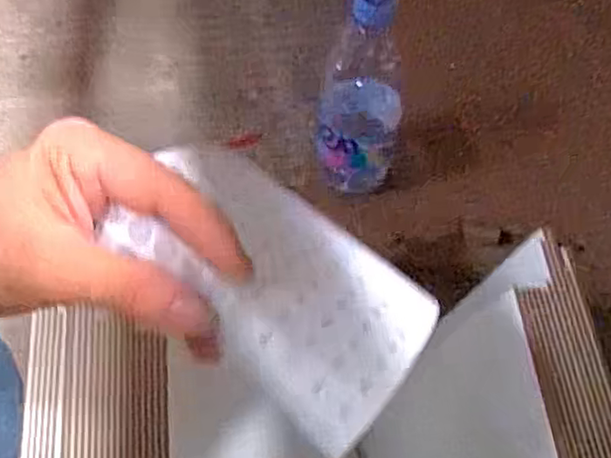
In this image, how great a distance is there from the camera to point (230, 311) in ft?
0.679

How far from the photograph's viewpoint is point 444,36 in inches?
31.76

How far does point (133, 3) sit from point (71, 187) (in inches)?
31.92

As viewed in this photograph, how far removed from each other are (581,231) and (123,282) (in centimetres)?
52.4

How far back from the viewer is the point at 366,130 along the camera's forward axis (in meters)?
0.534

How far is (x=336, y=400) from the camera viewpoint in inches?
7.88

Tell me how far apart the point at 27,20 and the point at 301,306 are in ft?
2.587

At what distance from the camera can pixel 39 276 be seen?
20.1cm

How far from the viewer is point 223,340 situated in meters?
0.206

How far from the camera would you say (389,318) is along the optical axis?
0.235 metres

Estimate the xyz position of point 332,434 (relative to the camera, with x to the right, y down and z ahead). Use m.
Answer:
(0.009, 0.068, 0.200)

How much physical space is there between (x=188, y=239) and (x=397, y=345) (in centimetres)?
8.4

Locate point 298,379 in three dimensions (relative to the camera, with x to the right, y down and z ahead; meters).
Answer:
(-0.003, 0.050, 0.202)

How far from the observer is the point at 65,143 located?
20.7 centimetres

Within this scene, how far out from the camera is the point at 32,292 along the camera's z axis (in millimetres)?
203

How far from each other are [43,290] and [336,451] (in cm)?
11.3

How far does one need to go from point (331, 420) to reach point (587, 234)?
49.4 centimetres

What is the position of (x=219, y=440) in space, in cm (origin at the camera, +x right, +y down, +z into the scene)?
(-5.4, 13.2, 37.1)
